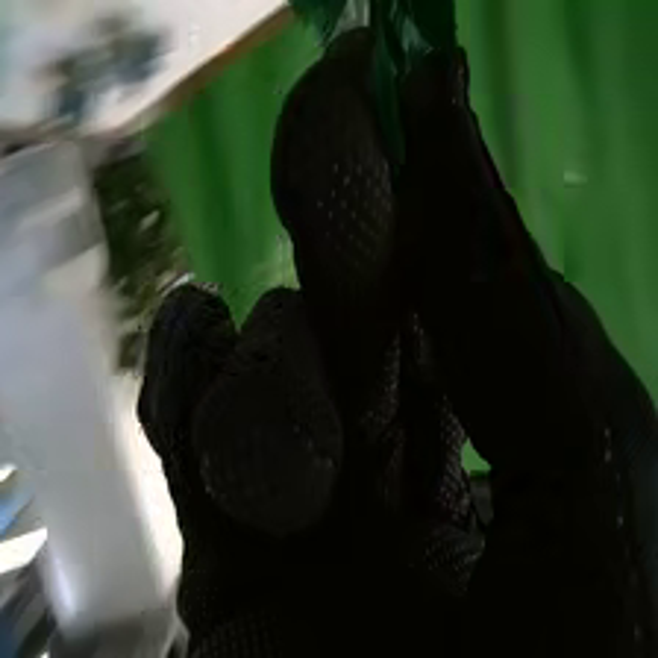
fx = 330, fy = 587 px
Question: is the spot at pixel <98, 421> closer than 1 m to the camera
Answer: no

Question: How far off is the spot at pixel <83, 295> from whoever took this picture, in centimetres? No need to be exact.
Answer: 260 cm

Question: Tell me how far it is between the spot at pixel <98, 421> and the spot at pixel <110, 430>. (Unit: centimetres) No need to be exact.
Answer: 10 cm

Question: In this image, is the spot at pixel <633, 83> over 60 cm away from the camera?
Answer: yes

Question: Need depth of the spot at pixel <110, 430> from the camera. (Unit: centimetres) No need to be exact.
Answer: 273 cm

